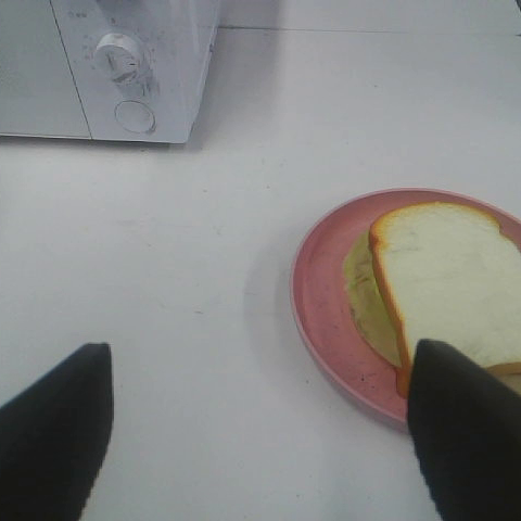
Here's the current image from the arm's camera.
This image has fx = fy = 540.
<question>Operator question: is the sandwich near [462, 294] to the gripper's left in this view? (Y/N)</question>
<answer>N.</answer>
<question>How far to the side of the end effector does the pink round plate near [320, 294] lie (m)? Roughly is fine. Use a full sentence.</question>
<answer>With respect to the gripper tips, the lateral displacement of the pink round plate near [320, 294] is 0.05 metres right.</answer>
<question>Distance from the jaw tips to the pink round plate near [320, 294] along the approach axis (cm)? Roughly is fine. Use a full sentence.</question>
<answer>The approach depth from the fingertips to the pink round plate near [320, 294] is about 27 centimetres.</answer>
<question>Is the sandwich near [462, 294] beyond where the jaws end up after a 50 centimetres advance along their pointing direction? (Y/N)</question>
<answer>N.</answer>
